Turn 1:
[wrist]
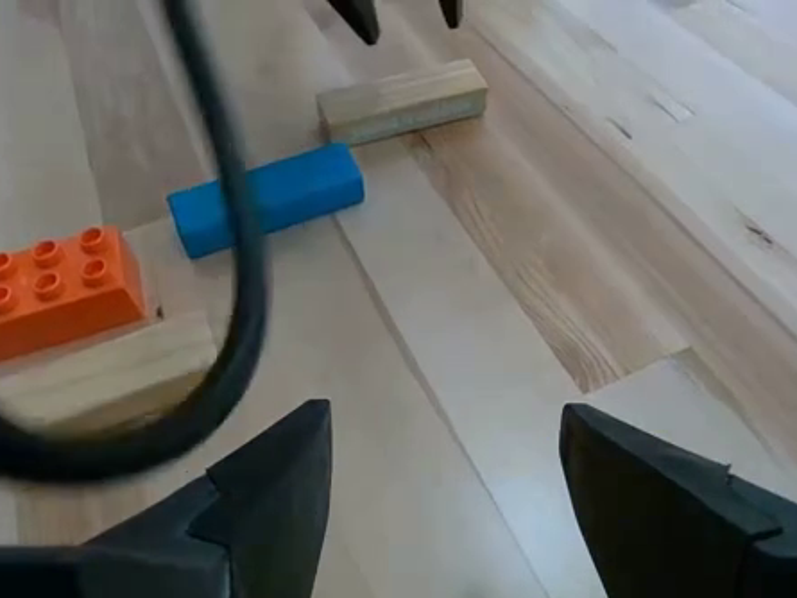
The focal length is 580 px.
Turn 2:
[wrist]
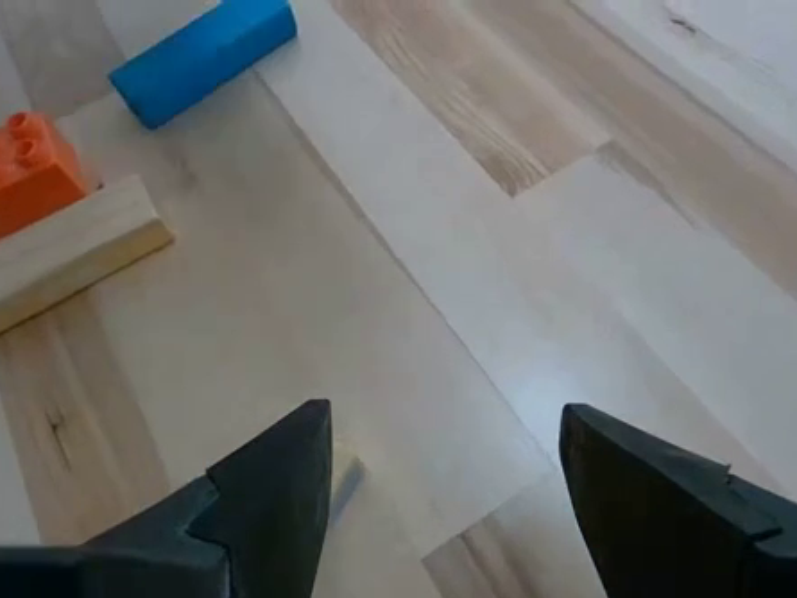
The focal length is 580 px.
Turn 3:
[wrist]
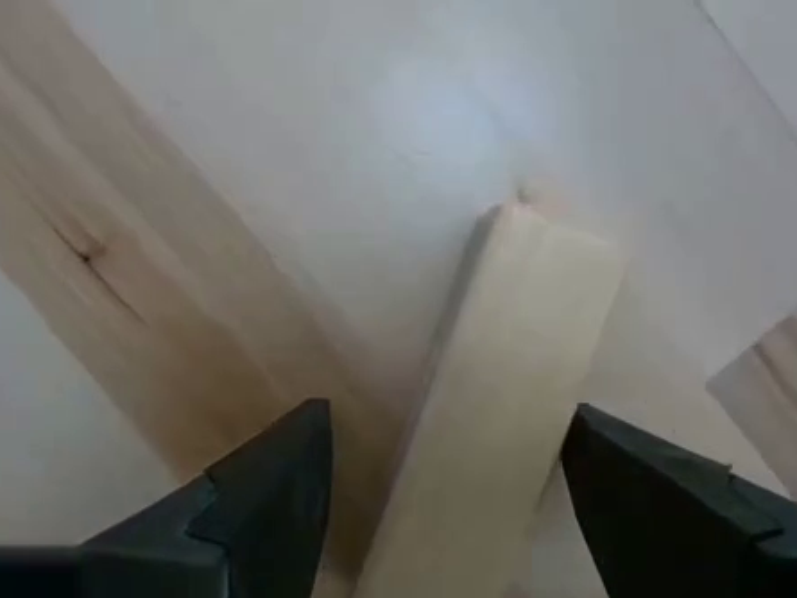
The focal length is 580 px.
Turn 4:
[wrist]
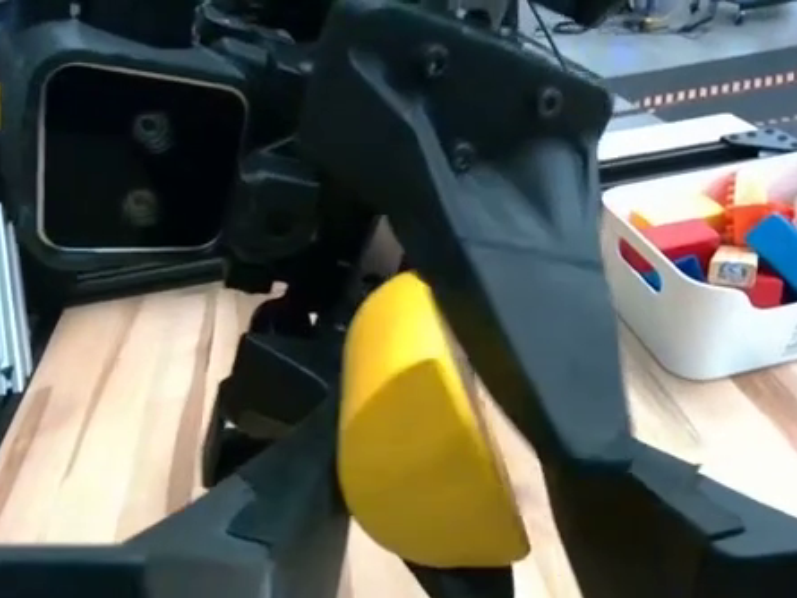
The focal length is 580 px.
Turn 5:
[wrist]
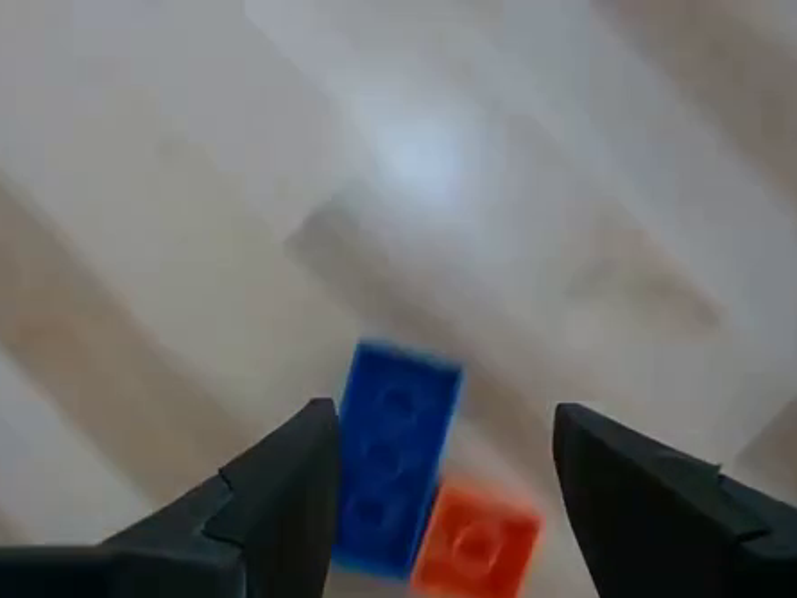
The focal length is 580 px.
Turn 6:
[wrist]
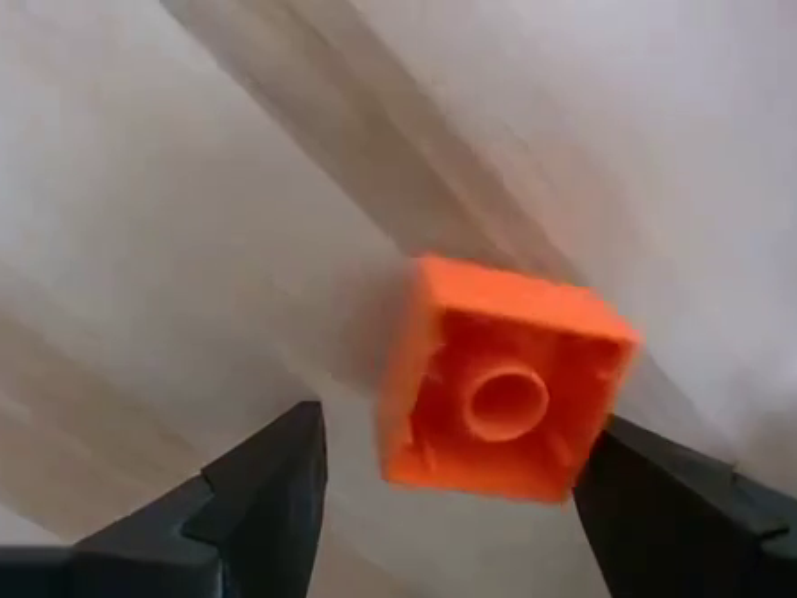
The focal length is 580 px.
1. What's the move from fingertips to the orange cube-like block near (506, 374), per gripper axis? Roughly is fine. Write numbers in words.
one centimetre to the right / two centimetres up / two centimetres back
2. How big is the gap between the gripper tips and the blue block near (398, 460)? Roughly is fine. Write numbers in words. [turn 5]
six centimetres
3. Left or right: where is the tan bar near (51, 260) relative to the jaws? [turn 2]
left
